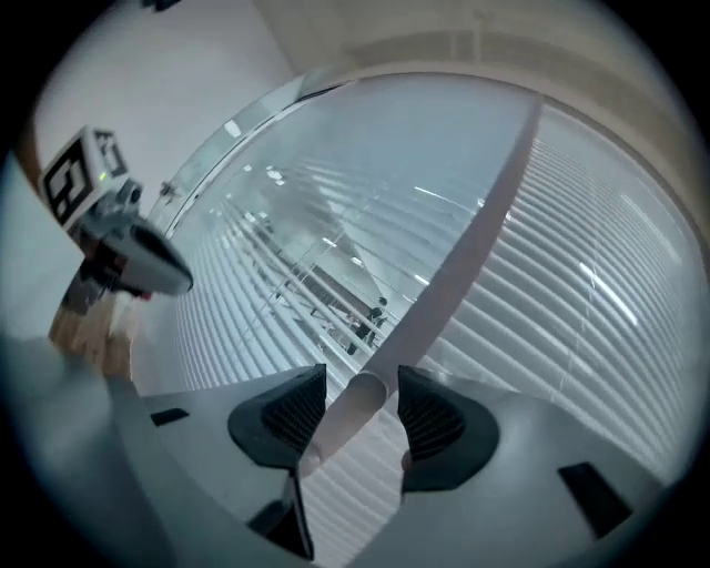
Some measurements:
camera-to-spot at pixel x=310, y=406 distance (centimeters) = 8
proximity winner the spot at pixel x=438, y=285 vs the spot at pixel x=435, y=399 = spot at pixel x=435, y=399
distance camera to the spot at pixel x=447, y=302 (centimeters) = 12
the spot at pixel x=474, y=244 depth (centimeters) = 13
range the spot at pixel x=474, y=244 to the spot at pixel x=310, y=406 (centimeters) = 17
